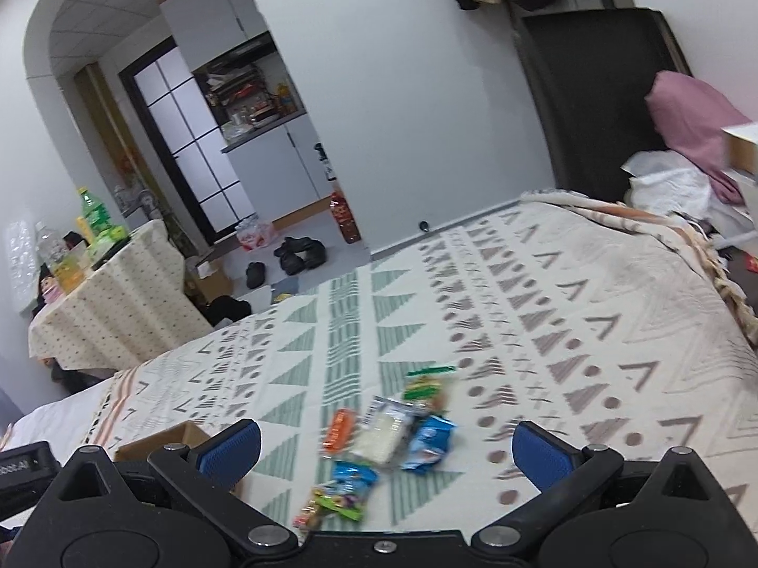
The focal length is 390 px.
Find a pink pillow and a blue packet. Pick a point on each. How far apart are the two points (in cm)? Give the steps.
Pink pillow: pixel (688, 111), depth ≈ 45.6 cm
Blue packet: pixel (431, 443), depth ≈ 35.2 cm
Gap in the image plane ≈ 69.7 cm
Depth gap = 45.6 − 35.2 = 10.4 cm
Distance = √(gap in the image plane² + depth gap²) = √(69.7² + 10.4²) = 70.5 cm
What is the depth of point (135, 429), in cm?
63.2
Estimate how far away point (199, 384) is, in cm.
67.7
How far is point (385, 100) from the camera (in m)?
1.39
